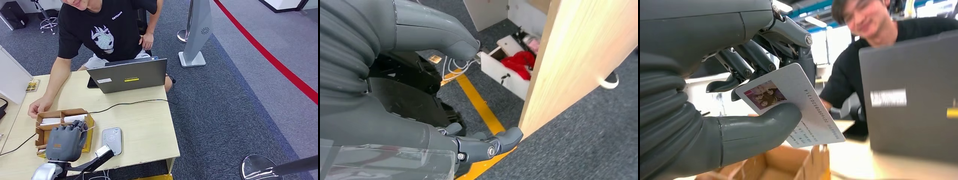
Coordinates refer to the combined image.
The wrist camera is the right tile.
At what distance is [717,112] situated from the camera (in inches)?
36.53

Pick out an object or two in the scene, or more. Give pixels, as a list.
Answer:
- ID card (808, 112)
